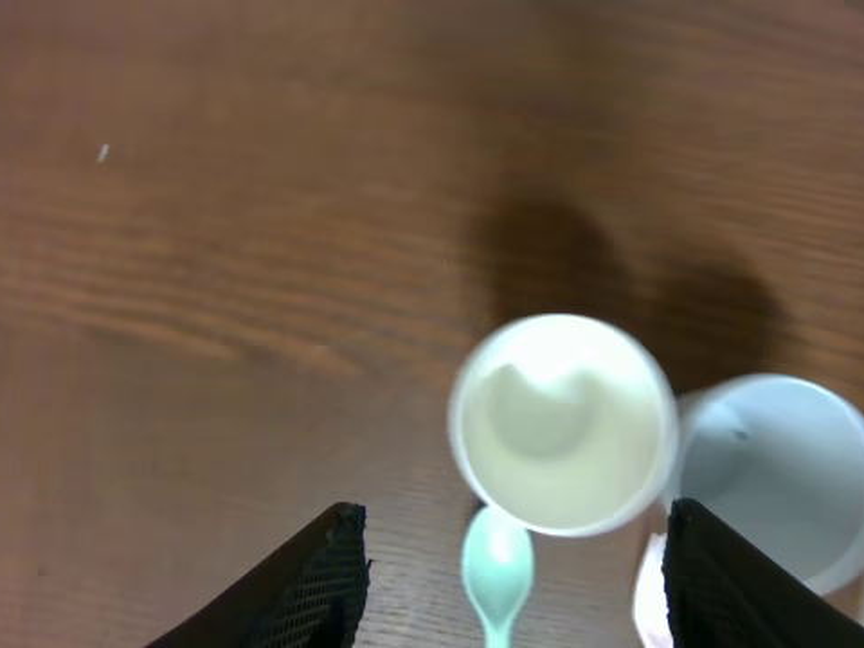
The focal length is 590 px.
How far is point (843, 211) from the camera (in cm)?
29.9
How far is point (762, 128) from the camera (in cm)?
30.1
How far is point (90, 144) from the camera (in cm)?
29.5
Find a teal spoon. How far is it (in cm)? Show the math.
Position in the image: (495, 542)
Opposite edges: (463, 577), (533, 577)
Span in pixels = 533 - 463 = 70 px
True span ≈ 3.3 cm
Distance from the camera = focal length * true span / span in pixels = 590 * 3.3 / 70 = 27.8 cm
